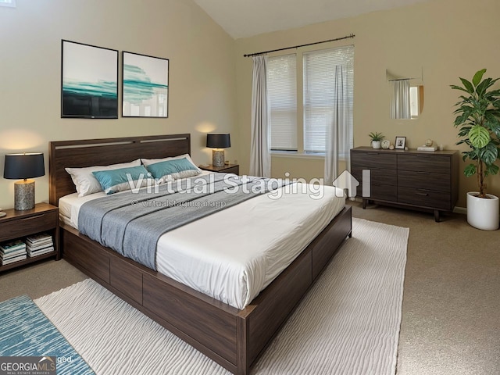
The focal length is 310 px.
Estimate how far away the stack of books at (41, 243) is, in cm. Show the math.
Edge pixels: (26, 247), (53, 241)
Real size ≈ 26.9 cm
Apparent size = √((53 − 26)² + (247 − 241)²) = 28 px
Distance = focal length × real size / apparent size = 310 × 26.9 / 28 = 297.8 cm
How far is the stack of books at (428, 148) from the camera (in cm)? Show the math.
Edge pixels: (417, 148), (436, 149)
Real size ≈ 26.5 cm
Apparent size = √((436 − 417)² + (149 − 148)²) = 19 px
Distance = focal length × real size / apparent size = 310 × 26.5 / 19 = 432.4 cm
